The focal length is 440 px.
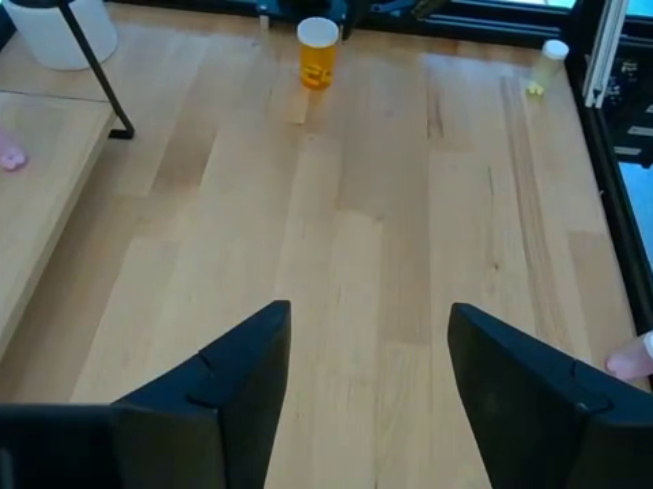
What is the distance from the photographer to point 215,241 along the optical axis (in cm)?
41.7

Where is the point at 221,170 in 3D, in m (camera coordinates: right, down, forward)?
(-0.110, -0.077, 0.461)

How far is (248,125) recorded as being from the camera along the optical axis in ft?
1.627

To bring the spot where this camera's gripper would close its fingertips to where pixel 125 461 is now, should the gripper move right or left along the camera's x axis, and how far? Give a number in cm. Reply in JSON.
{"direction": "left", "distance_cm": 2.9}

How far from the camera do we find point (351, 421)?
1.117 feet

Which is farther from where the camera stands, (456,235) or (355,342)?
(456,235)

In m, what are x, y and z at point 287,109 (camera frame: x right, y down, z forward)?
(-0.045, -0.157, 0.512)

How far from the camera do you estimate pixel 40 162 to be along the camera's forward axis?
1.303 ft

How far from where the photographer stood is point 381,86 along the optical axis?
1.772 feet

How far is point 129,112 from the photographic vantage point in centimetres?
49.7

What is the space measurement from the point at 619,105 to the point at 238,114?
1.792ft

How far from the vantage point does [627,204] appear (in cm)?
45.9

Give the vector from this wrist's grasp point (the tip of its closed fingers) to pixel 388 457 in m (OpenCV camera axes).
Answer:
(0.035, 0.141, 0.220)

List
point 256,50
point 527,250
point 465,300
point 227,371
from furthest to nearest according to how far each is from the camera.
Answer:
point 256,50 > point 527,250 > point 465,300 > point 227,371

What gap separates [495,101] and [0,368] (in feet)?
1.878

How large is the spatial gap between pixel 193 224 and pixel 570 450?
1.325ft

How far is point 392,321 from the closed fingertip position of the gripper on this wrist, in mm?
284

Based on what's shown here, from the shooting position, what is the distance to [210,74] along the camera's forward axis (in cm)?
53.6

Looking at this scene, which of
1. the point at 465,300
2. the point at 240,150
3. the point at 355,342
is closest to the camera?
the point at 355,342

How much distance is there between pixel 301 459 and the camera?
32.5 cm

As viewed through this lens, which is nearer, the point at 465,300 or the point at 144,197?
the point at 465,300

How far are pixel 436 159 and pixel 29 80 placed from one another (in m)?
0.478

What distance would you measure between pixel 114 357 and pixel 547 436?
1.191ft

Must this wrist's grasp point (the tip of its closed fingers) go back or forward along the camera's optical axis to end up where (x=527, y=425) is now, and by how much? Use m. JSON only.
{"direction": "back", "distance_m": 0.040}

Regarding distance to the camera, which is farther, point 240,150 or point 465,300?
point 240,150

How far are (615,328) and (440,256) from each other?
16.9cm

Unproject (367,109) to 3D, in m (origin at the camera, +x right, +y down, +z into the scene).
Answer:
(0.049, -0.159, 0.518)
